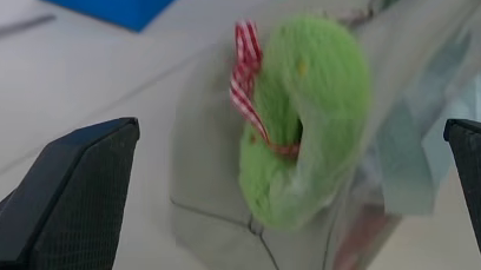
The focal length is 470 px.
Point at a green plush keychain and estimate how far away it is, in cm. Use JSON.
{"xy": [302, 93], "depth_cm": 12.9}
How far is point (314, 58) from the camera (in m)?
0.127
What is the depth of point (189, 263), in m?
0.260
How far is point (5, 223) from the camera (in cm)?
6.2
